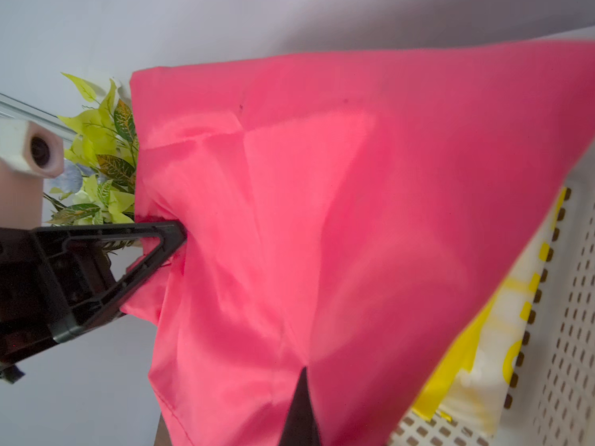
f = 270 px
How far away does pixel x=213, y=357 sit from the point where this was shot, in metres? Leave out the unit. 0.138
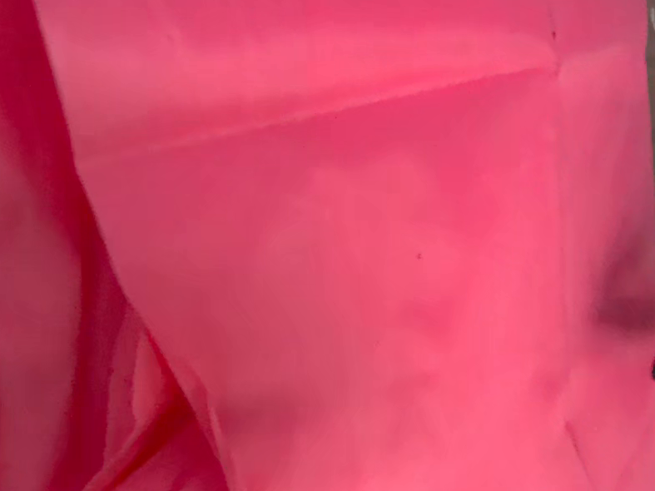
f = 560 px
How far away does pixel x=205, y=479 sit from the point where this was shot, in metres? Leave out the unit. 0.125
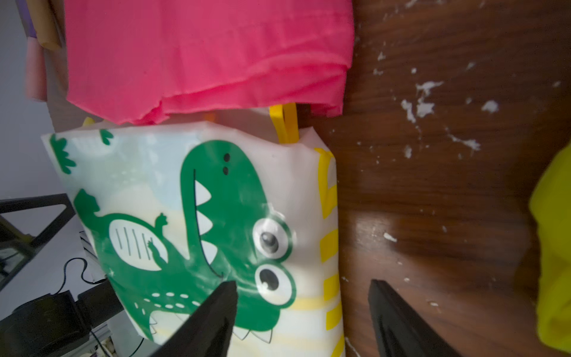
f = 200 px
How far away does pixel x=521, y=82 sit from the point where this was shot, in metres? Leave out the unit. 0.077
